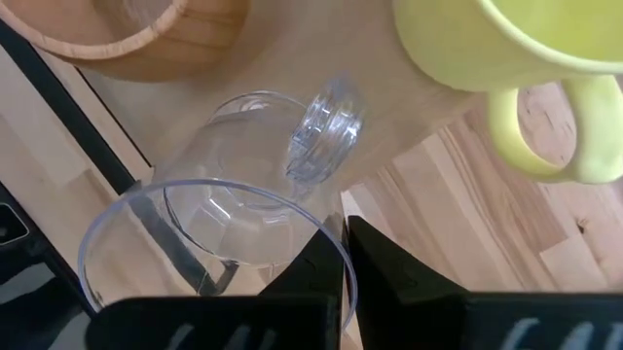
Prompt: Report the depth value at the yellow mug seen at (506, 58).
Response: From the lens, the yellow mug seen at (506, 58) is about 87 mm away.

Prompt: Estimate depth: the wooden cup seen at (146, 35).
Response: The wooden cup seen at (146, 35) sits 102 mm from the camera.

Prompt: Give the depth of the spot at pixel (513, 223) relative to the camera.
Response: The spot at pixel (513, 223) lies at roughly 318 mm from the camera.

